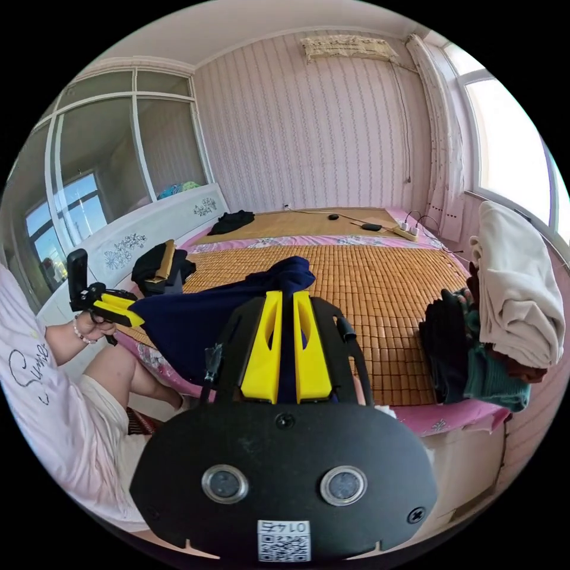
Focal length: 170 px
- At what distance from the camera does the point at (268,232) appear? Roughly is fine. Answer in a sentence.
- It's 1.4 meters away.
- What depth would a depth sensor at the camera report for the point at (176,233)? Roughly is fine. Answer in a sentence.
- It's about 1.5 meters away.
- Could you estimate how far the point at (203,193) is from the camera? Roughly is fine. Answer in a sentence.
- The depth is 1.8 meters.
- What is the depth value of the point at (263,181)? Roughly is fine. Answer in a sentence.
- It's about 1.9 meters away.
